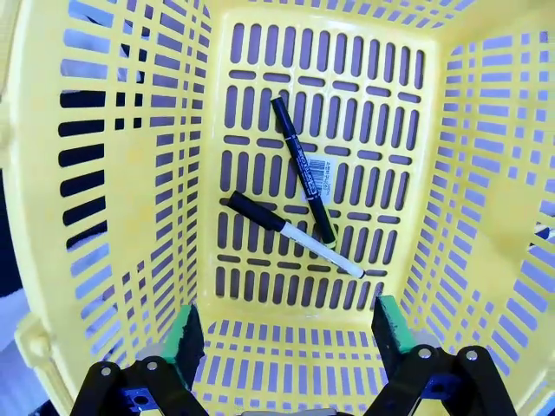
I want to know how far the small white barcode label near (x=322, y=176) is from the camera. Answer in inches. Estimated at 10.1 inches.
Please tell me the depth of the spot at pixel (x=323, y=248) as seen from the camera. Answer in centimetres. Approximately 26.3 centimetres.
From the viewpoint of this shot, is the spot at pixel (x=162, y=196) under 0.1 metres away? nope
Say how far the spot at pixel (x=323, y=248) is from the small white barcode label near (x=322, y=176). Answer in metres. It's about 0.061 metres.
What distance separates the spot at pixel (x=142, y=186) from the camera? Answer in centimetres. About 16.4 centimetres.
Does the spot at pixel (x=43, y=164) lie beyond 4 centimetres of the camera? yep
